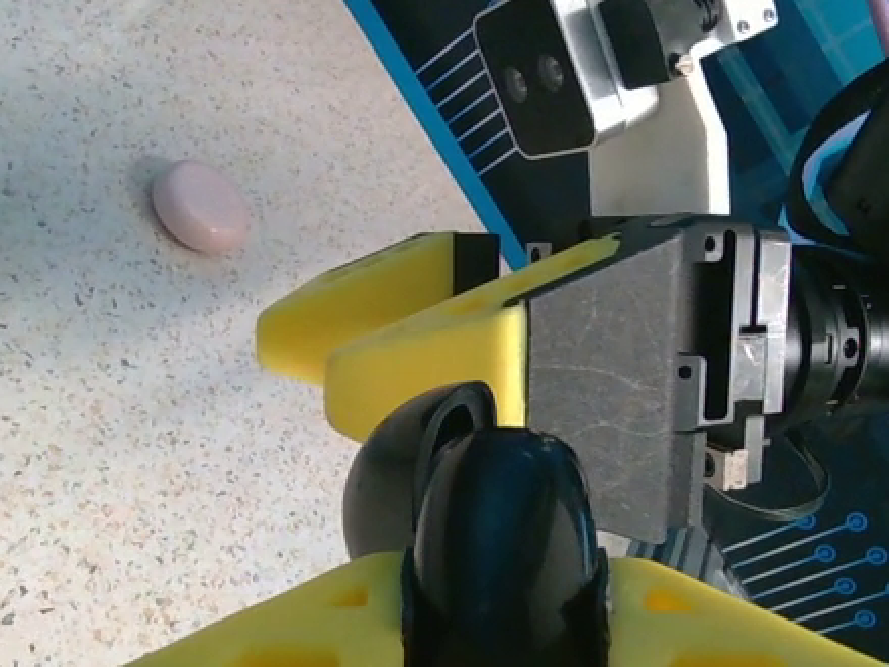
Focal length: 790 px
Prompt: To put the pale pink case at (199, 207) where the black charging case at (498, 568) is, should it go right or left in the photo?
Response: right

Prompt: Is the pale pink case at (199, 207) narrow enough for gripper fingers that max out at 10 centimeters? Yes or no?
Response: yes

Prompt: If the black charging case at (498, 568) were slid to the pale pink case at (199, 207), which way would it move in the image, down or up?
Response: up

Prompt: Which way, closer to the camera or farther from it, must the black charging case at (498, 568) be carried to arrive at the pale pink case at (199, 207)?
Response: farther

